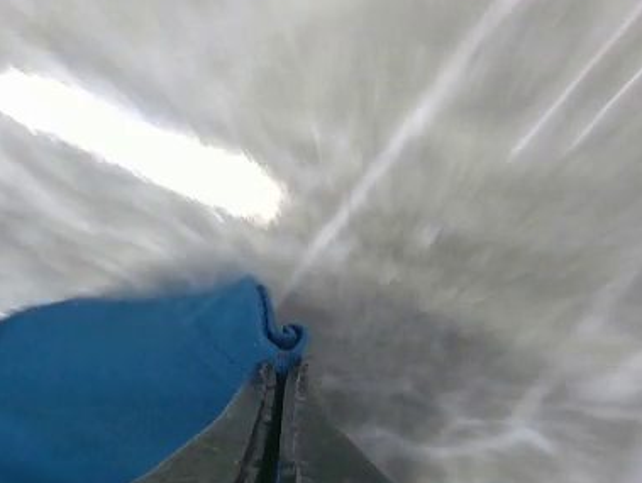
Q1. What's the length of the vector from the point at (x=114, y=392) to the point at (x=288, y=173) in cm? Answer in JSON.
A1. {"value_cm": 12.8}

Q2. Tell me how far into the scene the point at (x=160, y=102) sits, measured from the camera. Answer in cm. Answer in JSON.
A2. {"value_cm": 31.6}

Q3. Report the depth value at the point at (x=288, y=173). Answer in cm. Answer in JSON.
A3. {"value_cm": 30.8}

